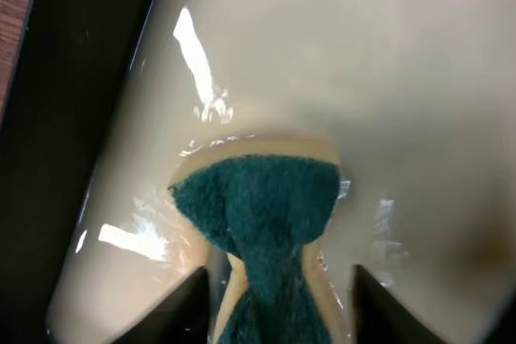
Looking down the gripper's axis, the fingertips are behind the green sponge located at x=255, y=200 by 6 mm.
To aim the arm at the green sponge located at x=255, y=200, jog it 7 mm to the left and 26 mm up.
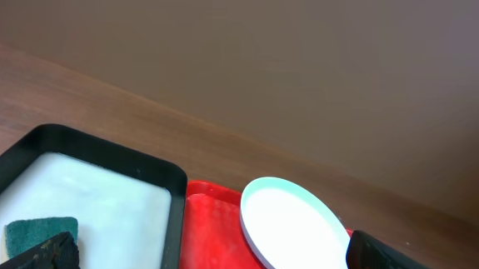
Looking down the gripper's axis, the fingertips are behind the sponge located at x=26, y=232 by 94 mm.
